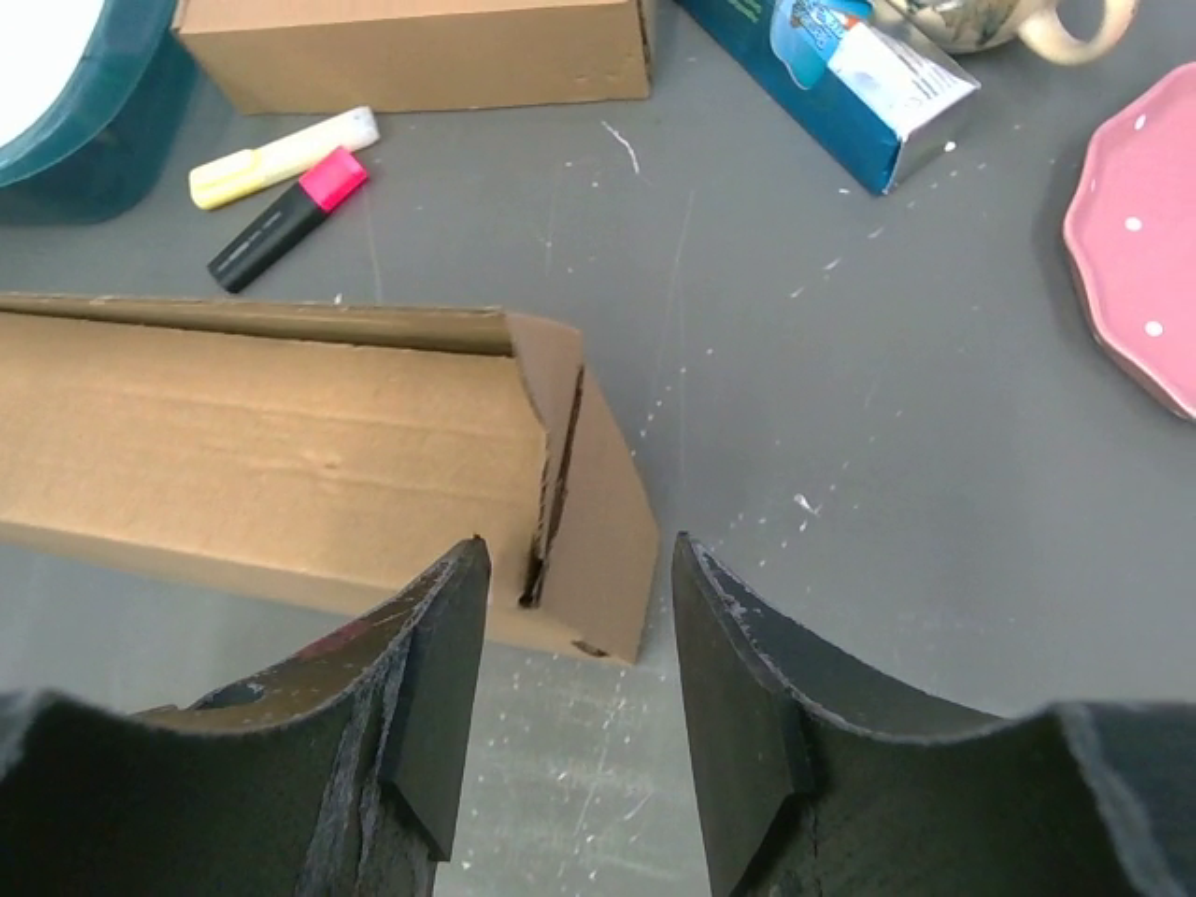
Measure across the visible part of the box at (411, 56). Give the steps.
Physical size ≈ 25.9 cm
Endpoints: (195, 56), (649, 56)
Apparent size = 649 − 195 = 454 px
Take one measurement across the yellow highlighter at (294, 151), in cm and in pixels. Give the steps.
Physical size ≈ 11.7 cm
Endpoints: (192, 193), (374, 120)
Apparent size = √((374 − 192)² + (193 − 120)²) = 196 px
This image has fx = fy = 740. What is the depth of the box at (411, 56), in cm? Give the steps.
Depth = focal length × physical size ÷ apparent size = 740 × 25.9 ÷ 454 = 42.2 cm
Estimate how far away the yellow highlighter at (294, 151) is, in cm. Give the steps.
Depth = focal length × physical size ÷ apparent size = 740 × 11.7 ÷ 196 = 44.2 cm
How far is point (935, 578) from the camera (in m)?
0.316
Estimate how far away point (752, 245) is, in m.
0.372
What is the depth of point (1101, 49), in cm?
31.7
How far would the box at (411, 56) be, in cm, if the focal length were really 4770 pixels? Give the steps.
Depth = focal length × physical size ÷ apparent size = 4770 × 25.9 ÷ 454 = 272.1 cm
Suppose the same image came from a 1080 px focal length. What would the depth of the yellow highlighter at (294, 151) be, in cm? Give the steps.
Depth = focal length × physical size ÷ apparent size = 1080 × 11.7 ÷ 196 = 64.5 cm
